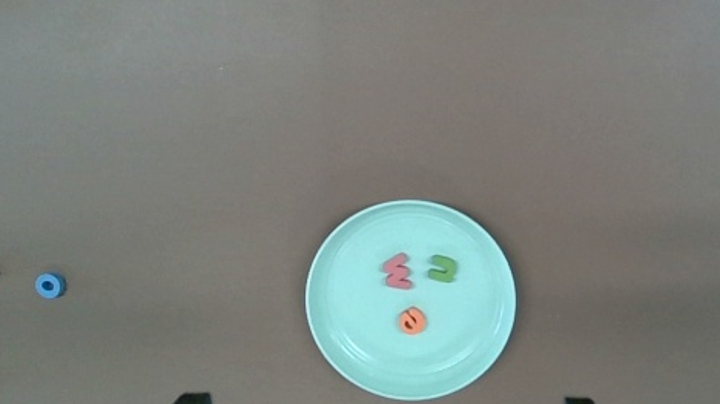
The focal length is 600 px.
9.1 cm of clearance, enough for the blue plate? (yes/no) No.
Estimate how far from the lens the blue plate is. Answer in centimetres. 57.9 cm.
